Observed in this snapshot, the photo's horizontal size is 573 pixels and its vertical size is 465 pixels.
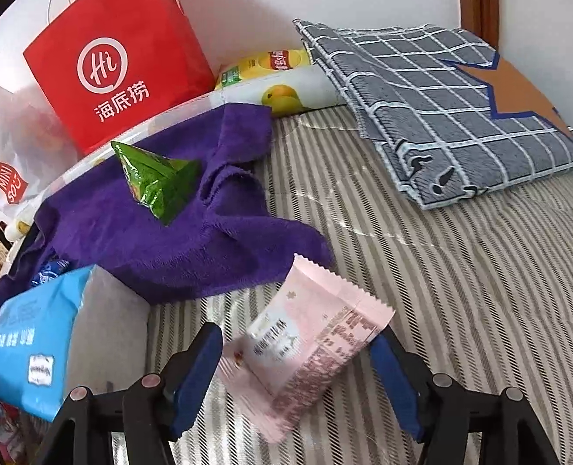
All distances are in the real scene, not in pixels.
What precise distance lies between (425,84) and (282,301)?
9.64 inches

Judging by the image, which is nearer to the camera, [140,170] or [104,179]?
[140,170]

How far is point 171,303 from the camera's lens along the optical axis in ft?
0.518

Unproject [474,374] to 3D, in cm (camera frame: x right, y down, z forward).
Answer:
(8.8, 6.4, 9.0)

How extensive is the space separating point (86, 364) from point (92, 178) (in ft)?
0.981

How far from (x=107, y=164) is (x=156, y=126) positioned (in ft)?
0.283

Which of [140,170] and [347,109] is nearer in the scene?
[140,170]

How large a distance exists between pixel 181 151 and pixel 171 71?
0.115 metres

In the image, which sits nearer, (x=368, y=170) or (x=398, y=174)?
(x=398, y=174)

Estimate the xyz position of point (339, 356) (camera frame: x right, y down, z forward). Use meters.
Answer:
(0.021, 0.050, 0.099)

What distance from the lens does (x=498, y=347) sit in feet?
0.306

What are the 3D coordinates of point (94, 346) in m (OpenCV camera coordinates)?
(-0.095, 0.053, 0.098)

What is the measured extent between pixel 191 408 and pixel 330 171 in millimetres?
189

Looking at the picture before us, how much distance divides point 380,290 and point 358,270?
0.059 feet

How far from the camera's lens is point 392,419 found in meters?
0.089

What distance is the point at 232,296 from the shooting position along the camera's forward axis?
15.1 centimetres

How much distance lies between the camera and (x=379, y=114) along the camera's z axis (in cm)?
16.9

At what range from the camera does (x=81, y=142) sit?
0.319 m

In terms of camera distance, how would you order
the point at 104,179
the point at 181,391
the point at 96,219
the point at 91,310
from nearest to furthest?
1. the point at 181,391
2. the point at 91,310
3. the point at 96,219
4. the point at 104,179

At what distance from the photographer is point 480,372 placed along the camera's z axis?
0.293ft

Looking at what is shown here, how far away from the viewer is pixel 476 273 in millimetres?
124

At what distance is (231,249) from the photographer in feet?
0.453

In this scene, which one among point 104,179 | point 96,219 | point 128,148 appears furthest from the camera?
point 104,179
